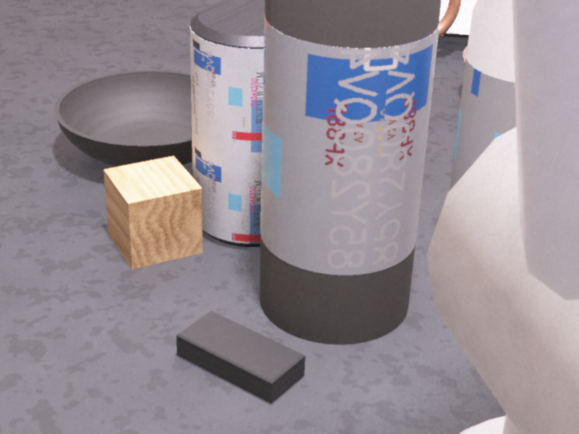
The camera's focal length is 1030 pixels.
camera depth of the block @ (240,356): 46 cm
point (387,154) depth estimate: 45 cm
distance camera to point (430,176): 65 cm
nearest pick (the bowl @ (129,116), point (252,221)): point (252,221)
point (541,160) vs point (265,302) closest: point (541,160)
